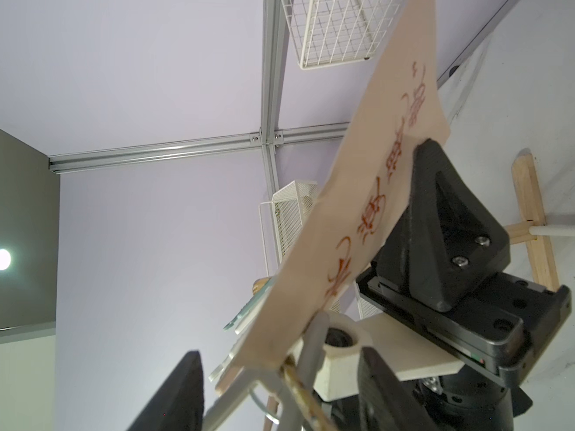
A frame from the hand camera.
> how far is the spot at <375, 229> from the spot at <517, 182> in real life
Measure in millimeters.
approximately 494 mm
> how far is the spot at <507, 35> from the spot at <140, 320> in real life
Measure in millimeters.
approximately 895 mm
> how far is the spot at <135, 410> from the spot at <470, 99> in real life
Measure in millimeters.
approximately 928 mm
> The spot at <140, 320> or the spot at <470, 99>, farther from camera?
the spot at <140, 320>
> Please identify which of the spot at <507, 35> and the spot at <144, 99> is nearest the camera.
the spot at <507, 35>
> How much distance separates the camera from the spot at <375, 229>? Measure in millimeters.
approximately 145 mm
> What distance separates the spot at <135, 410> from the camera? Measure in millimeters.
approximately 658 mm
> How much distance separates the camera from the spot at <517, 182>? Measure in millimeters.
approximately 500 mm
